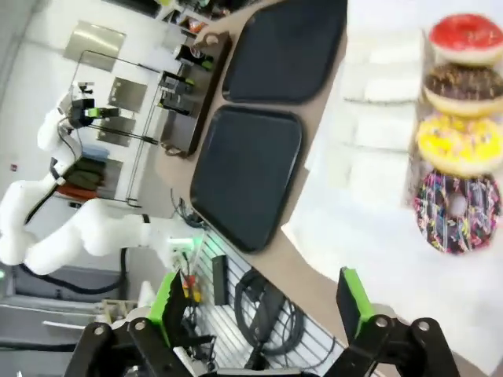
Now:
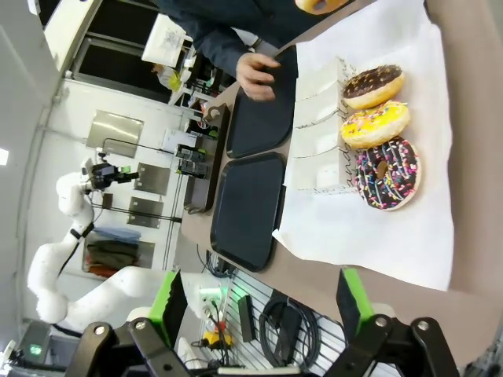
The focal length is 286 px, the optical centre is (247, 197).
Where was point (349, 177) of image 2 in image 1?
[408, 195]
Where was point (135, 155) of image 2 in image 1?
[112, 69]
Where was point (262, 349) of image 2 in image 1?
[235, 317]
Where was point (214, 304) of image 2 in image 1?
[184, 256]
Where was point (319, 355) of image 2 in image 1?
[300, 343]
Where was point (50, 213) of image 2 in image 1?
[19, 127]
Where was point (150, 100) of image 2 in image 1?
[136, 13]
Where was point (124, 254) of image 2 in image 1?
[90, 172]
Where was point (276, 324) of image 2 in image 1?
[255, 297]
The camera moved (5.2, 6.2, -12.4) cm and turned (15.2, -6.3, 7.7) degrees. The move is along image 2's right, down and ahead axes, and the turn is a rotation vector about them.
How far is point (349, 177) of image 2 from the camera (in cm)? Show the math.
In image 1: (408, 195)
Lens distortion: too large to triangulate
Depth by eye ≈ 33.3 cm
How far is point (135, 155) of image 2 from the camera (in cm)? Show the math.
In image 1: (112, 69)
Lens distortion: too large to triangulate
Depth by eye ≈ 404.2 cm
